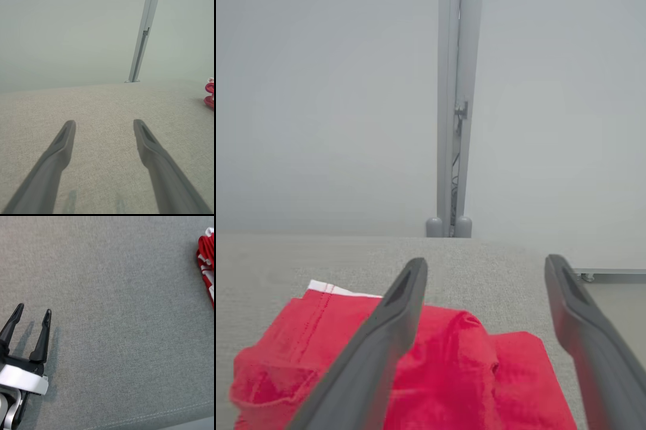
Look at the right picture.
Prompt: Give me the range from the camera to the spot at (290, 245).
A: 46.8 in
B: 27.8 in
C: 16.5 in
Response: C: 16.5 in

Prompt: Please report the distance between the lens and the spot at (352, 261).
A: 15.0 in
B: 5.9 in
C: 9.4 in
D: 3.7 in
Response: A: 15.0 in

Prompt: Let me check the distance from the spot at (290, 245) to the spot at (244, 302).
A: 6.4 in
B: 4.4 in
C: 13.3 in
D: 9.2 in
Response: B: 4.4 in

